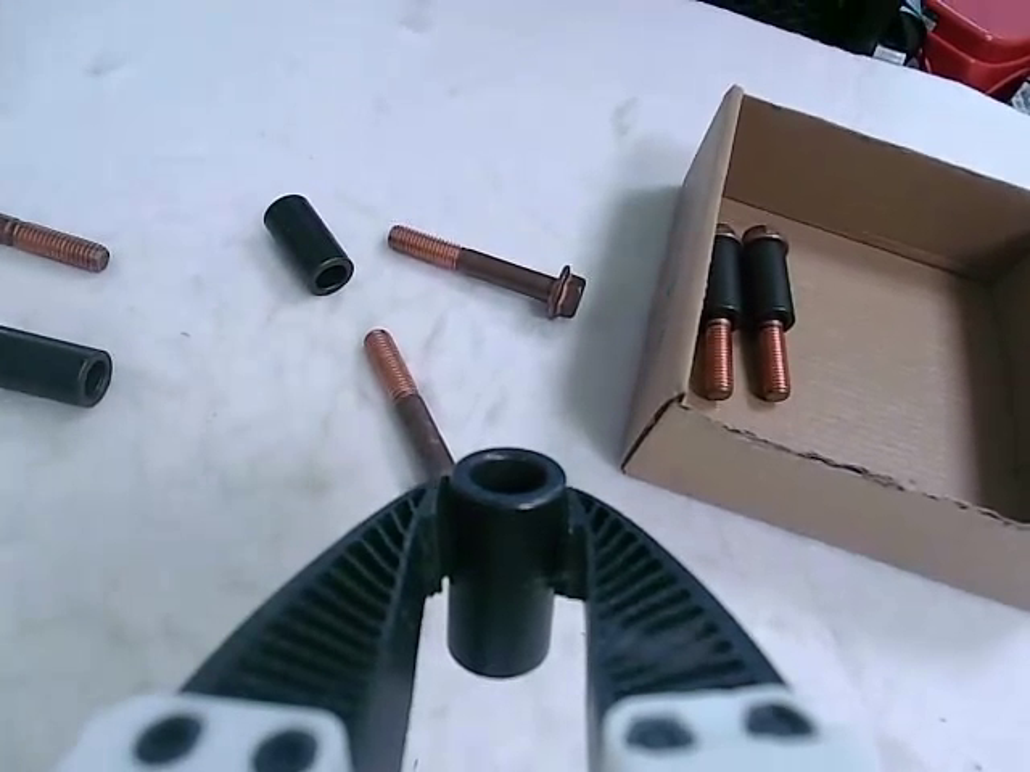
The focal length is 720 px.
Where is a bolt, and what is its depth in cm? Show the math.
Pixel: (559, 290)
Endpoints: (400, 253), (582, 297)
Apparent size = √((582 − 400)² + (297 − 253)²) = 187 px
Actual size ≈ 7.0 cm
Depth = focal length × actual size ÷ apparent size = 720 × 7.0 ÷ 187 = 27.0 cm
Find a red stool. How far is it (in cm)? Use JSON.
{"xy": [977, 44], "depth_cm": 118.1}
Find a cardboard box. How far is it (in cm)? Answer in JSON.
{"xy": [892, 459], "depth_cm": 26.7}
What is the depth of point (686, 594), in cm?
10.1
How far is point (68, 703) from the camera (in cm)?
18.0
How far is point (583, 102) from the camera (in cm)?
34.1
